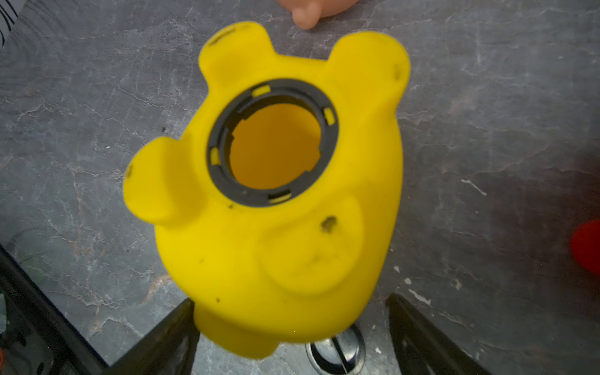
1. Give the fingertip-relative position of the pale pink piggy bank at pixel <307, 16>, gripper frame. Report lengths in mm.
right: 8 millimeters; up: 122 millimeters; forward: 119 millimeters
